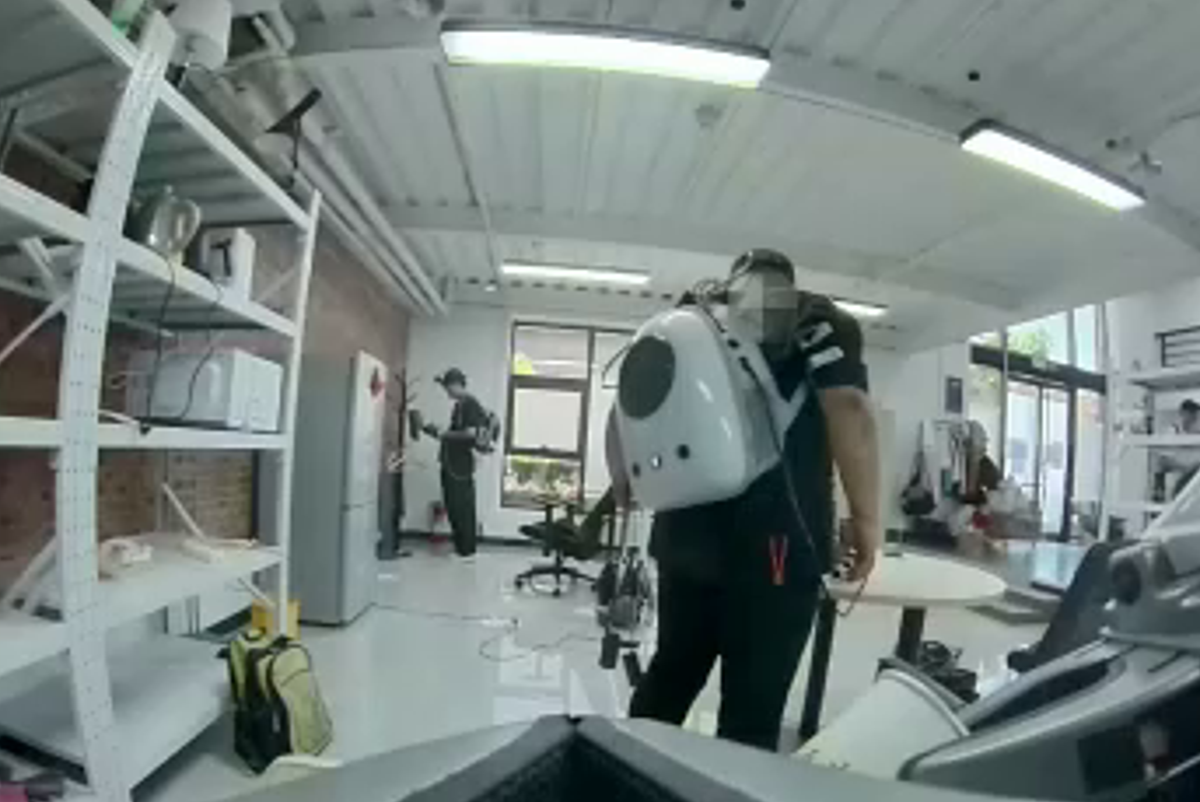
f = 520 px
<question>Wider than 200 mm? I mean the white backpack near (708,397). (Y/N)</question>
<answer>Y</answer>
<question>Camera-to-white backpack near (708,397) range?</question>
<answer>~961 mm</answer>
